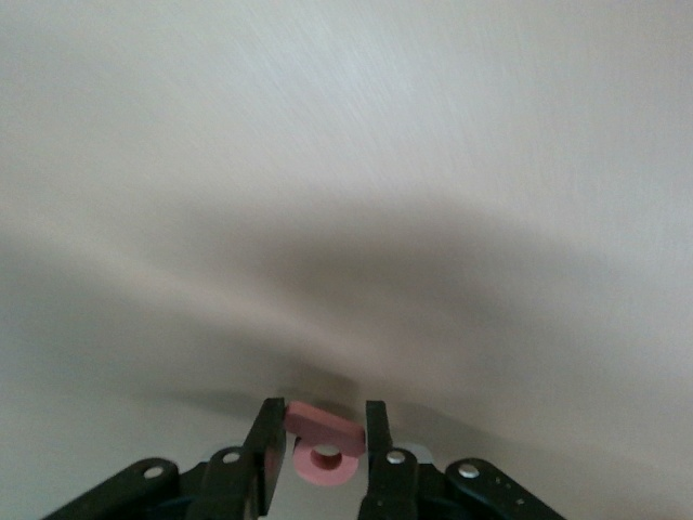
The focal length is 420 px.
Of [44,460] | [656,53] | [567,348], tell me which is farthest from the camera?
[44,460]

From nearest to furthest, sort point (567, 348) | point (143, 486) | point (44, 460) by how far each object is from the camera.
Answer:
point (143, 486) → point (567, 348) → point (44, 460)

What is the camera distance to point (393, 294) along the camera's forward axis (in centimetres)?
15.8

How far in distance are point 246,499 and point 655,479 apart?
6.76 inches

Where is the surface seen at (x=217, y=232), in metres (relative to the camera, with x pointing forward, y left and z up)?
(0.156, 0.049, 0.012)

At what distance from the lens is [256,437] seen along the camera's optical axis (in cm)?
13.1

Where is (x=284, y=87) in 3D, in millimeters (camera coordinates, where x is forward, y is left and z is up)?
(143, 22, 61)

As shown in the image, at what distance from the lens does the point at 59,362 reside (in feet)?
0.566

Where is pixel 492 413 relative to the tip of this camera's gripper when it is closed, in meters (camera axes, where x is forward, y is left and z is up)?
(0.004, -0.068, 0.003)

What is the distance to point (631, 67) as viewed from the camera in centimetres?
13.6

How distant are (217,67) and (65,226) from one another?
8.4 cm

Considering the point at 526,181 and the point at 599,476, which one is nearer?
the point at 526,181

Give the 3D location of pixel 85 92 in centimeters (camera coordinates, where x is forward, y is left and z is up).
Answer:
(14.7, 9.4, 6.1)

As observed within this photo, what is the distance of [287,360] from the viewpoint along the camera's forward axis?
0.167m

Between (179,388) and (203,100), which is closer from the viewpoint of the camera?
(203,100)

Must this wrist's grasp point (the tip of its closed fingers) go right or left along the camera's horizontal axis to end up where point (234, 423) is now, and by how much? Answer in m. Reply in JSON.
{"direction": "left", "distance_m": 0.038}

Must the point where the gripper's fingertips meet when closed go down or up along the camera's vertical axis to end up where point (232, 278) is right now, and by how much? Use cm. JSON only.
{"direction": "up", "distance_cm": 5.7}

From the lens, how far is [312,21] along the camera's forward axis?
138 millimetres

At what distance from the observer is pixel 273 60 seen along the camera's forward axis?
0.141 meters

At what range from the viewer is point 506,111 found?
0.141 metres

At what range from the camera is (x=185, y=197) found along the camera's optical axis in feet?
0.504

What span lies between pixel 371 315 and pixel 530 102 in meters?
0.093

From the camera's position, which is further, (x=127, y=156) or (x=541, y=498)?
(x=541, y=498)

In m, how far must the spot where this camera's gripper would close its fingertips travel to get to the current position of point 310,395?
0.012

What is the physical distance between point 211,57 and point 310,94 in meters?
0.036

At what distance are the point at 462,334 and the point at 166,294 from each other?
0.380 feet

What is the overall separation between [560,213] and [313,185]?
0.088 m
